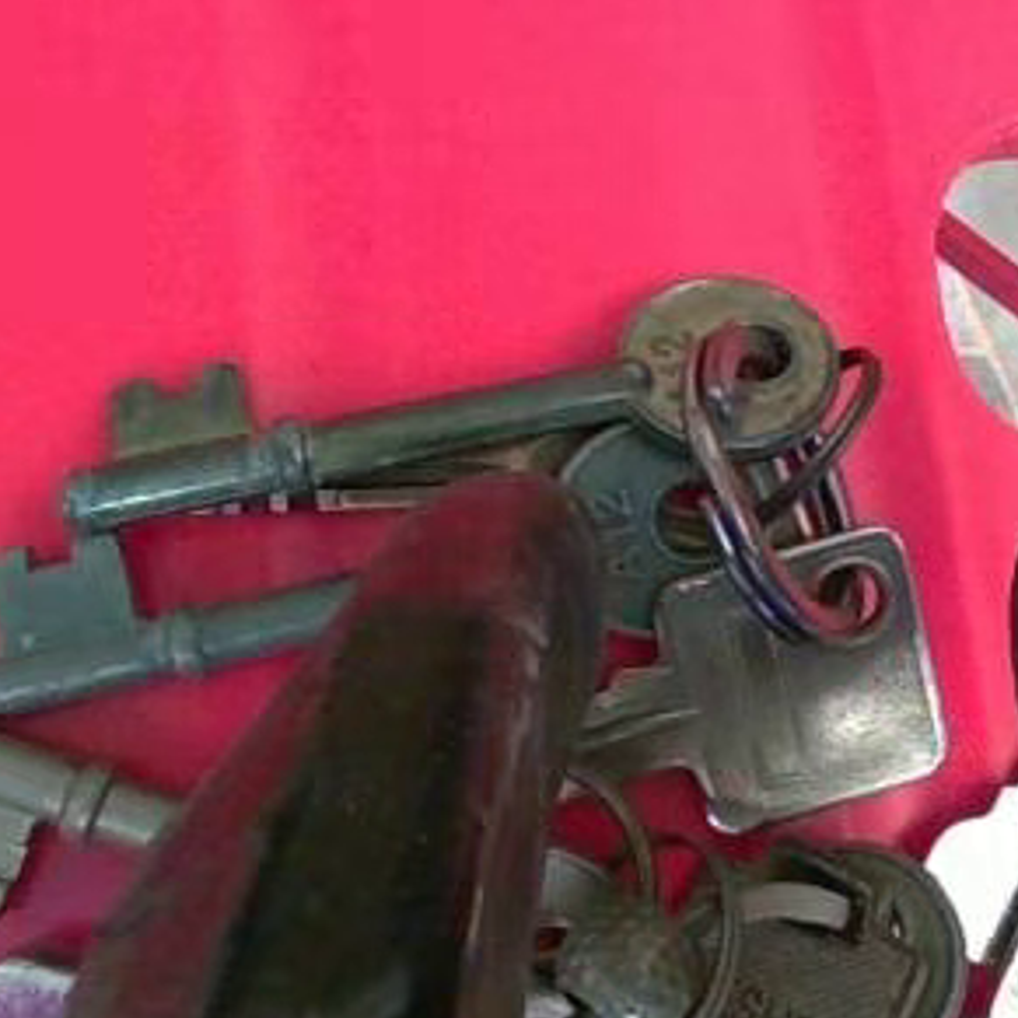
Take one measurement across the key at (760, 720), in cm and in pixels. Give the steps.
True span ≈ 2.1 cm
Opposite edges: (718, 577), (788, 815)
Apparent span = √((788 − 718)² + (815 − 577)²) = 248 px
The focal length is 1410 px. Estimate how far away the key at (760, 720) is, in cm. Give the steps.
Depth = focal length × true span / apparent span = 1410 × 2.1 / 248 = 11.9 cm
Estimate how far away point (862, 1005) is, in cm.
11.4
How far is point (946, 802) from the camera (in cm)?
12.7
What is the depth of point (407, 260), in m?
0.13
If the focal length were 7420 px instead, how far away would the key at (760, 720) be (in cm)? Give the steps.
Depth = focal length × true span / apparent span = 7420 × 2.1 / 248 = 62.8 cm
